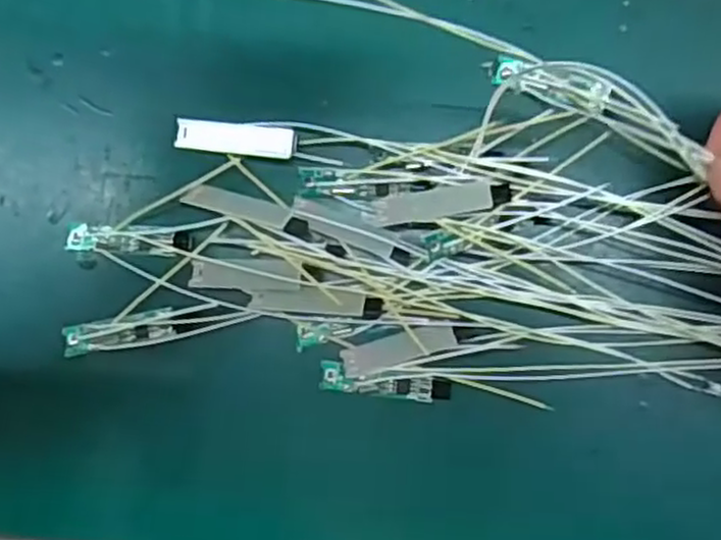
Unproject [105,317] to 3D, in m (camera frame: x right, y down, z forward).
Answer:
(-0.073, 0.014, 0.218)

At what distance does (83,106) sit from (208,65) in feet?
0.126

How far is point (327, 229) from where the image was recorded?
0.209 meters

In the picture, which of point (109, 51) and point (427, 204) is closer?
point (427, 204)

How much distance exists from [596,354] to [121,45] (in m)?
0.163

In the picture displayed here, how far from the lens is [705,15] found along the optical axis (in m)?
0.213

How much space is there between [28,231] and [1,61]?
0.051 metres

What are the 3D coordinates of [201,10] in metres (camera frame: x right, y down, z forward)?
(-0.047, -0.076, 0.222)

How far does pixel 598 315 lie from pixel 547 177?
41 mm

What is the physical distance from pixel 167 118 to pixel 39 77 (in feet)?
0.130

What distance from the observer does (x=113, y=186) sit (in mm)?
221

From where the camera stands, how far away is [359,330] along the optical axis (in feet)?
0.698

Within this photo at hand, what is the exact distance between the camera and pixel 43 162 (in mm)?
222

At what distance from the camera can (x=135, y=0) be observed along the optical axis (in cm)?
22.2

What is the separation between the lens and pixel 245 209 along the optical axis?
211 millimetres

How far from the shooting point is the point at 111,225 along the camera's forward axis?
21.9 centimetres

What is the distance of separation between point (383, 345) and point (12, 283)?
109 millimetres

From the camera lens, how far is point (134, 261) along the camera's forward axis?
217 millimetres

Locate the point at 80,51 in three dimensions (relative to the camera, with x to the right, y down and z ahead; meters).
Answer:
(-0.082, -0.064, 0.223)
